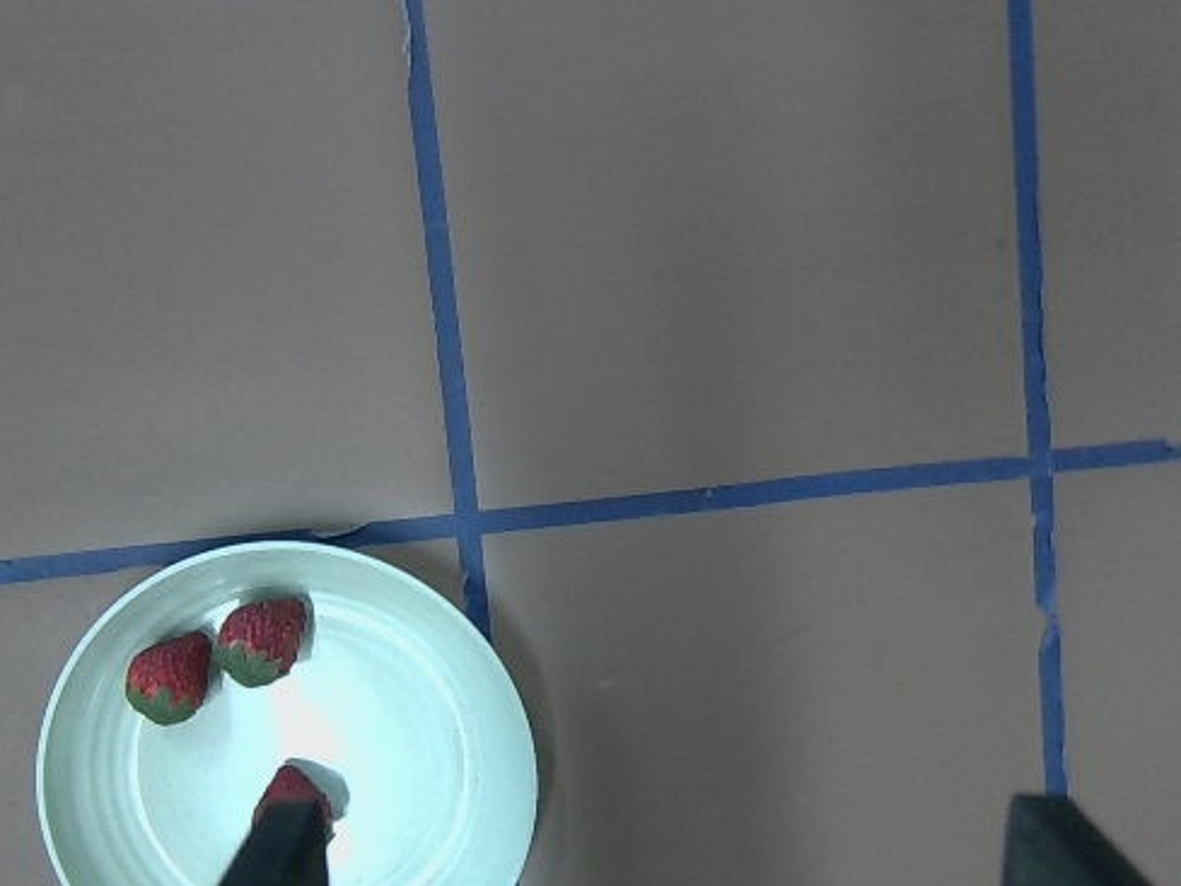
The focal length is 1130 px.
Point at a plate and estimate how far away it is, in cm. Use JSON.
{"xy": [421, 708], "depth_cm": 46.8}
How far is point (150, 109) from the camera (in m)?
0.444
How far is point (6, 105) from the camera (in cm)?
44.2
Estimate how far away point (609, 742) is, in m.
0.479
